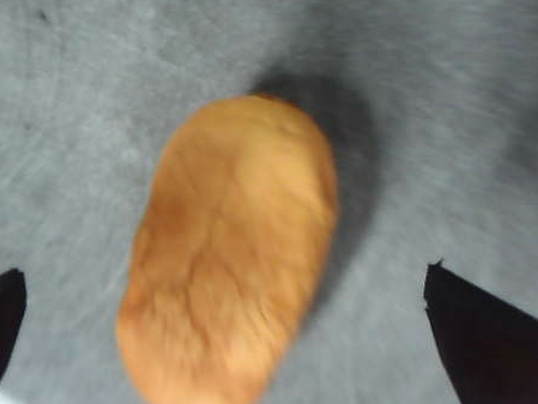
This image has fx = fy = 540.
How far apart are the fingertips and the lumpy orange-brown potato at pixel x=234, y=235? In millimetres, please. 14
